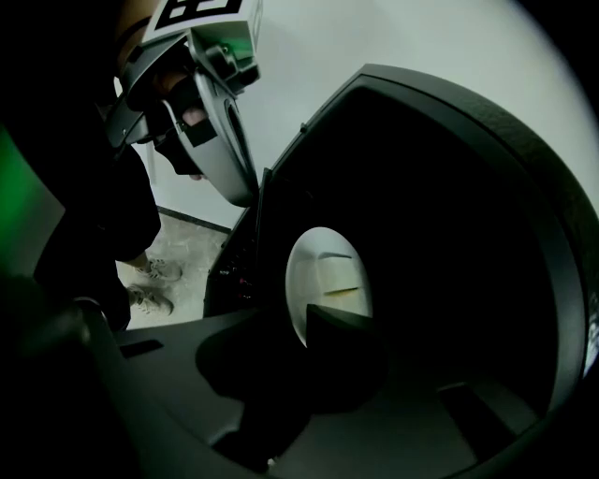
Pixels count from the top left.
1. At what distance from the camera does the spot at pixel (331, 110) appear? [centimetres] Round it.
12
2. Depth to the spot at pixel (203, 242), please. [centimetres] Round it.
81
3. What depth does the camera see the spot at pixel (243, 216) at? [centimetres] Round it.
30
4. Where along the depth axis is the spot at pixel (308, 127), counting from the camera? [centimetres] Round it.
14
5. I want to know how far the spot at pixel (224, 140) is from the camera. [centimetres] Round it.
7
